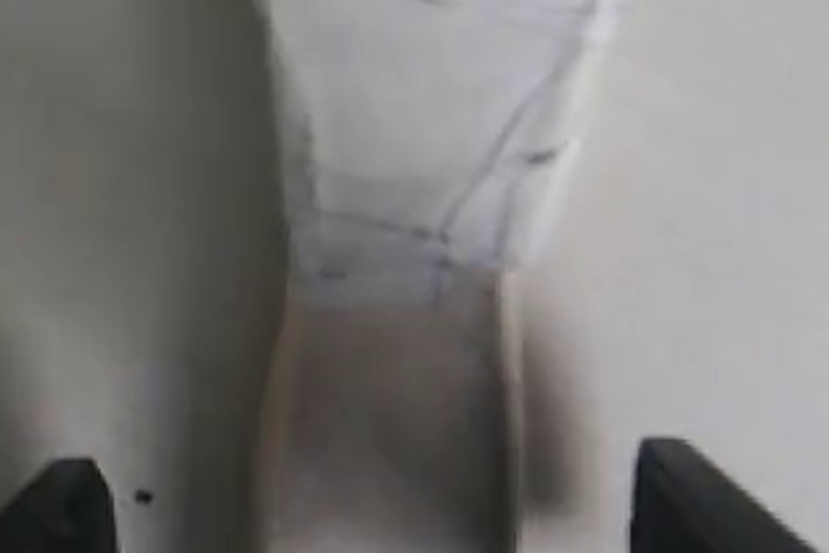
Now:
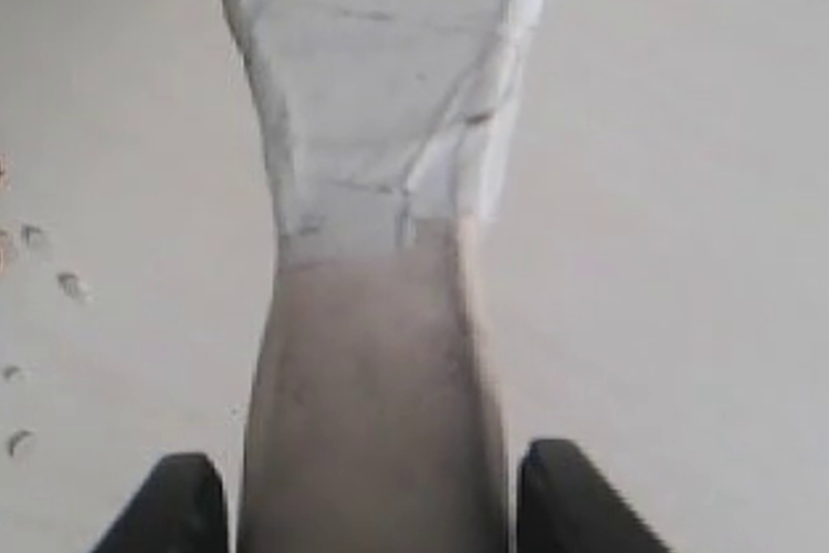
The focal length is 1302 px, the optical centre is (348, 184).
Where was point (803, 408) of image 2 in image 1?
out of view
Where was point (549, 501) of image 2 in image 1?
on the gripper
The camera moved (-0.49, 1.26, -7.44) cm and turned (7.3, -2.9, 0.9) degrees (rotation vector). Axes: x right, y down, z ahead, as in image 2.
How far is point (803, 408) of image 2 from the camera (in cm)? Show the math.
Same point in image 1: out of view, so can't triangulate
Depth ≈ 20.1 cm
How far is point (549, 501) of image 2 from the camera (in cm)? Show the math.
Same point in image 1: it moves with the camera, so can't triangulate
Depth ≈ 10.3 cm
